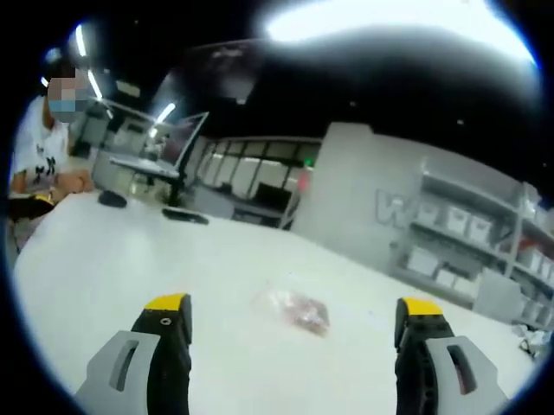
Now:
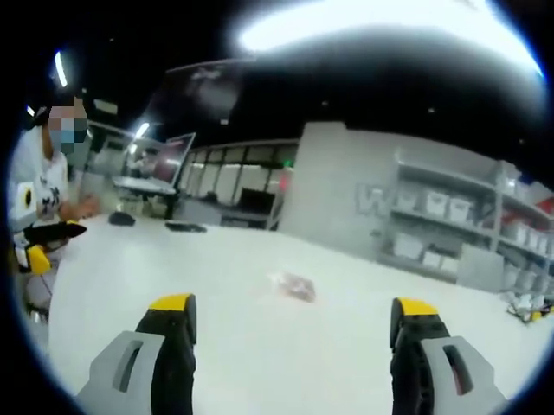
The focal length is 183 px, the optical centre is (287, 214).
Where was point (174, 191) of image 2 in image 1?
[178, 174]
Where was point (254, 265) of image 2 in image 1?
[255, 273]
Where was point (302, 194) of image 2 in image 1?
[320, 195]
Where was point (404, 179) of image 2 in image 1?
[427, 191]
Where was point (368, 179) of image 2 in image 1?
[389, 187]
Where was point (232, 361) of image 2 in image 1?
out of view
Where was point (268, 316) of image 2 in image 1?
[260, 357]
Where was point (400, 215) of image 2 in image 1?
[420, 228]
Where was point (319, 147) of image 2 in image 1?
[343, 149]
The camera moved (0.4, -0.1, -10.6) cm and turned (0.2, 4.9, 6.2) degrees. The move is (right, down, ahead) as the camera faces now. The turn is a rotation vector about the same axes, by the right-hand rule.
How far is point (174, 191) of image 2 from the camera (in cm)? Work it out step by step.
In image 1: (178, 174)
Lens distortion: too large to triangulate
Estimated depth ≈ 62.9 cm
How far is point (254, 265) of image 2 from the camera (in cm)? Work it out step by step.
In image 1: (255, 273)
Lens distortion: small
Without the rotation = (255, 273) rotated by (-0.2, -4.9, -6.2) degrees = (245, 279)
Shift in y = 279 − 265 = 14 px
Pixels from centre = 279 − 214 = 65 px
Depth = (focal length × move down − pixels from centre × move ahead) / shift = (183 × (-0.1) − 65 × (-10.6)) / 14 = (-18.3 − (-689)) / 14 = 670.7 / 14 = 47.9 cm
